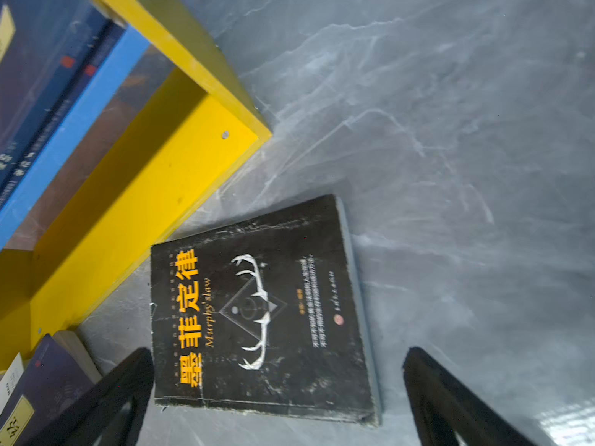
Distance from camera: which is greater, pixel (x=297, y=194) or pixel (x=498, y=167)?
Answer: My answer is pixel (x=297, y=194).
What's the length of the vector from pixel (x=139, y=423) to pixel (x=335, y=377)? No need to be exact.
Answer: I'd say 5 inches.
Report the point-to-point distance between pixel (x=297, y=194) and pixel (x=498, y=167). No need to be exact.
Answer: I get 6 inches.
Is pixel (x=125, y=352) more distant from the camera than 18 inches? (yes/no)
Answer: no
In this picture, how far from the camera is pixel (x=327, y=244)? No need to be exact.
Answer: Its depth is about 8 inches.
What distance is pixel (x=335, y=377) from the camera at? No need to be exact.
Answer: Close to 7 inches.
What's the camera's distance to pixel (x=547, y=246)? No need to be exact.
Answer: Depth: 6 inches.
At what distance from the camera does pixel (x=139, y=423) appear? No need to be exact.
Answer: Maybe 3 inches.
